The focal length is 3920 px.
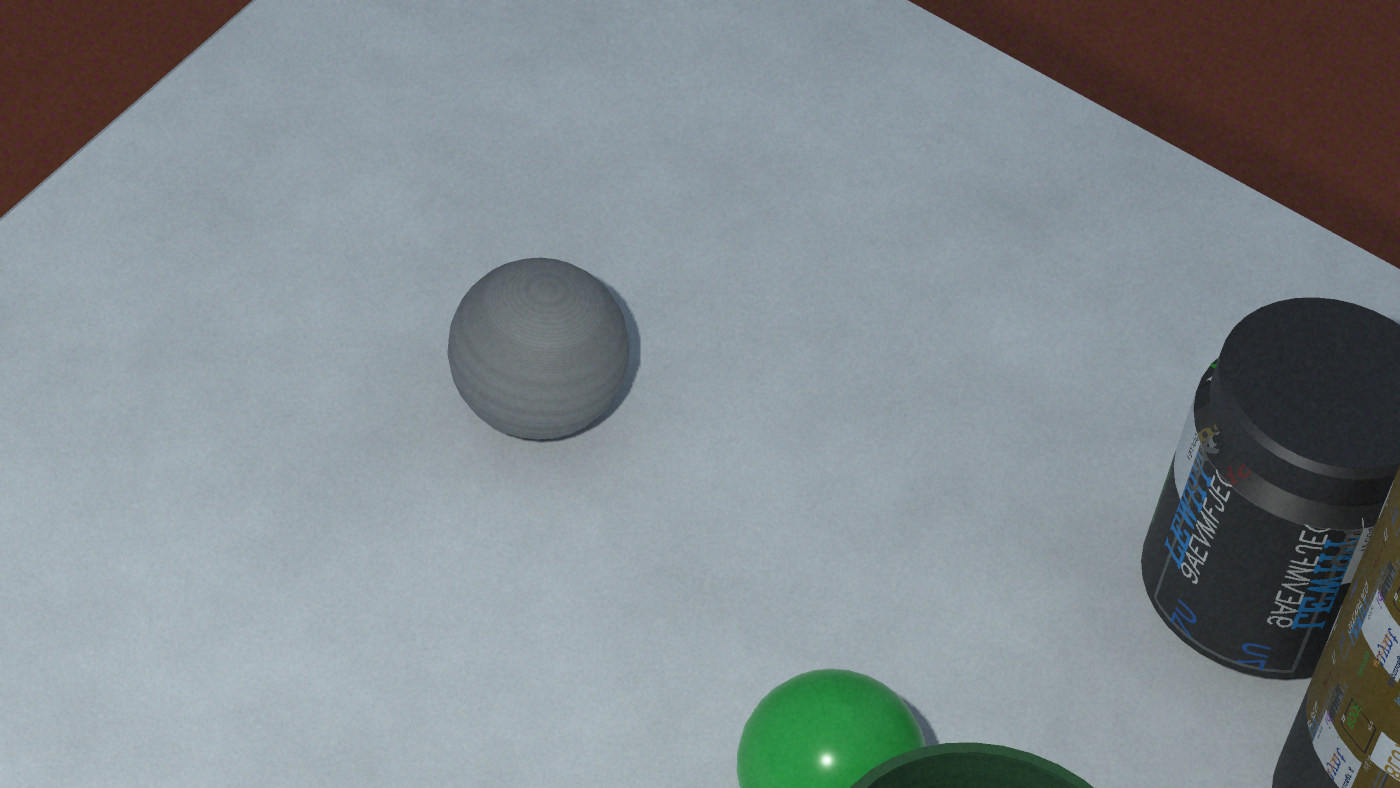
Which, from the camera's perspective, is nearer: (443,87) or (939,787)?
(939,787)

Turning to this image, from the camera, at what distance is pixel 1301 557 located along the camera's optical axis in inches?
41.97

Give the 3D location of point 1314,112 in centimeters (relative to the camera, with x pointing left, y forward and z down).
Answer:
(-33.9, 216.6, -15.5)

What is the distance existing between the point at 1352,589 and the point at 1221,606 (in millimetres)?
73

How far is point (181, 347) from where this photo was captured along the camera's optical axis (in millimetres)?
1143

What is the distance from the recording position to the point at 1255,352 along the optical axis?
1.067 m

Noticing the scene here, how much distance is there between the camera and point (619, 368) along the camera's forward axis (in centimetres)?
111.6

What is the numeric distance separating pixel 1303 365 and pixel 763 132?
230mm

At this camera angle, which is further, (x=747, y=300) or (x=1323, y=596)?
(x=747, y=300)

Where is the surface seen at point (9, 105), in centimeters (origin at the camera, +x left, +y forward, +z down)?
(36.0, 204.5, -15.0)

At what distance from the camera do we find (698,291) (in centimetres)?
118.3

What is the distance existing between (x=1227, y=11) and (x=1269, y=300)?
1.024 metres

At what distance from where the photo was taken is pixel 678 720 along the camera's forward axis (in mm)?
1079

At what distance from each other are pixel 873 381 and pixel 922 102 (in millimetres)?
120

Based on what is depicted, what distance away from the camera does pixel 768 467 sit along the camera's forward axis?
114.2 cm

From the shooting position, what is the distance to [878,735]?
102.4 centimetres

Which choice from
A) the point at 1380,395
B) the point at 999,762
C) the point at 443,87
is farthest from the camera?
the point at 443,87
